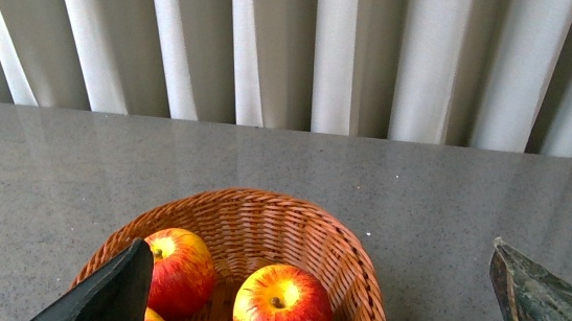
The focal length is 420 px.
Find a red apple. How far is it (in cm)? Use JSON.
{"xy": [283, 313], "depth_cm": 28.2}
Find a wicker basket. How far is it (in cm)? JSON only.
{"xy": [251, 228], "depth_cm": 42.0}
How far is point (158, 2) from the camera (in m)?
0.616
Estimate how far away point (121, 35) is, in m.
0.677
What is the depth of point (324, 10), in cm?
58.2
